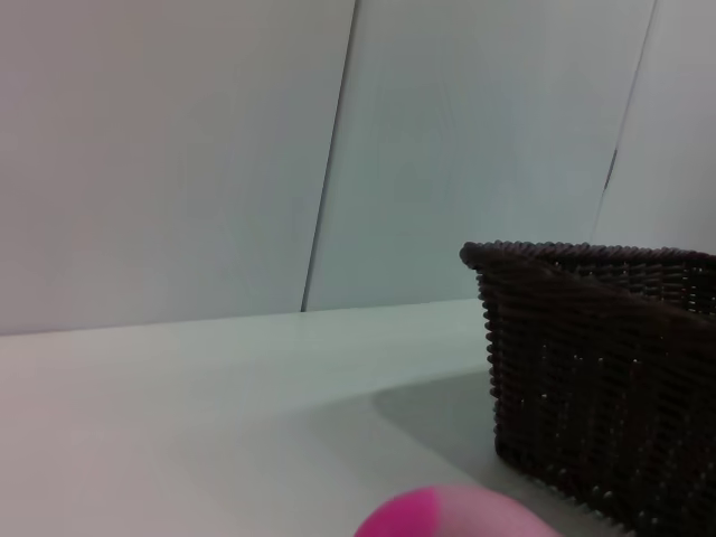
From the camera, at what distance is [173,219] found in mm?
487

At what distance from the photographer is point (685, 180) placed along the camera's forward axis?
854 mm

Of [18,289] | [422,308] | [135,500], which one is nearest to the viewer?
[135,500]

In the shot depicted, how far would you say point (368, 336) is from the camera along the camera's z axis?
578mm

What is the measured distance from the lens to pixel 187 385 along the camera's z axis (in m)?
0.434

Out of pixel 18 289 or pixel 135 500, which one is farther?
pixel 18 289

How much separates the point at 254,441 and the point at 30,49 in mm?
260

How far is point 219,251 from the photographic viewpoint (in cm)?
51.9

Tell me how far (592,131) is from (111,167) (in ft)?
1.621

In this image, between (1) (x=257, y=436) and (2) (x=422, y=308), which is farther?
(2) (x=422, y=308)

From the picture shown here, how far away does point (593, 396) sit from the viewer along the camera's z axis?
36.6 cm

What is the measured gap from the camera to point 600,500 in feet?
1.242

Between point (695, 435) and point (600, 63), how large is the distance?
456 millimetres

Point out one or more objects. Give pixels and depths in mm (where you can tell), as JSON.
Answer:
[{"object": "basket", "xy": [604, 368], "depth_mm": 357}, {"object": "peach", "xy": [448, 514]}]

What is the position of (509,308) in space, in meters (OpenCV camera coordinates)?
(0.090, 0.021, 0.389)

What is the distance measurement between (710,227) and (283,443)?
0.775 metres

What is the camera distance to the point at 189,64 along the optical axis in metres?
0.453

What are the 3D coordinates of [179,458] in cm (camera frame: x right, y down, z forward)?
(-8.9, 9.7, 35.7)
